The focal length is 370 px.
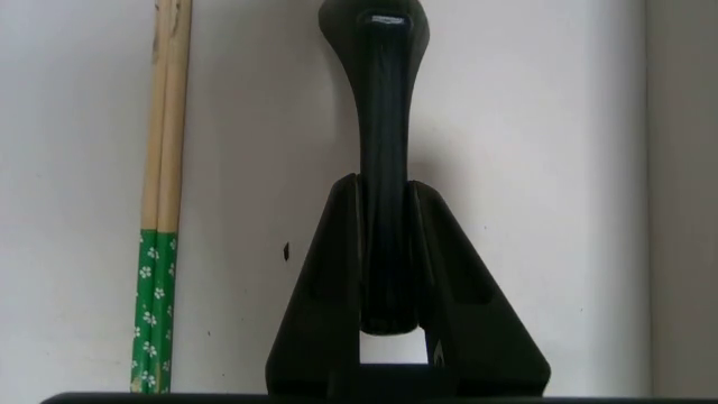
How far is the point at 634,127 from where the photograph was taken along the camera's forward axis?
0.512 feet

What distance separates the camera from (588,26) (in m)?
0.158

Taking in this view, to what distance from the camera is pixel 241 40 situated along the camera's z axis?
0.510ft

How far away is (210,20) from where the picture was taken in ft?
0.513

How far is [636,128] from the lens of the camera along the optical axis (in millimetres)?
156

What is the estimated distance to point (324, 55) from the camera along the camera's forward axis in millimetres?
157

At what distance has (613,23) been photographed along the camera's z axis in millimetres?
160

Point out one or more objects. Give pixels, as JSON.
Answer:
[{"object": "black spoon", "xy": [383, 90]}]

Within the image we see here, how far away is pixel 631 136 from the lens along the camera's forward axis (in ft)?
0.512
